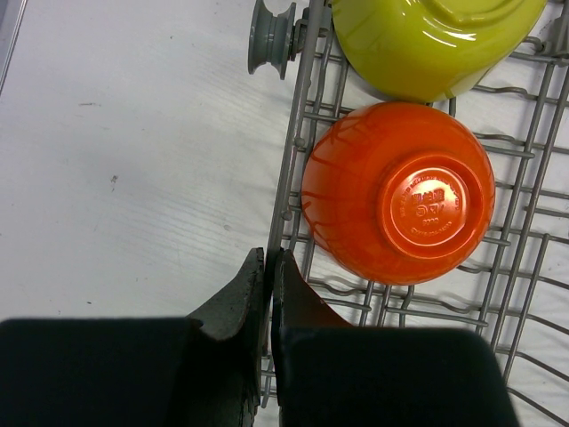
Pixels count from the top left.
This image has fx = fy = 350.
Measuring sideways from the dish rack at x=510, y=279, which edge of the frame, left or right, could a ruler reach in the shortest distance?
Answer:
right
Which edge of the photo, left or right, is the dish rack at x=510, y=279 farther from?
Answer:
left
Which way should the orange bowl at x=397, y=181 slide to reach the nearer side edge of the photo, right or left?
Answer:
right
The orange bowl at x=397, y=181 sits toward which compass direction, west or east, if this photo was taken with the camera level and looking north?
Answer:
east
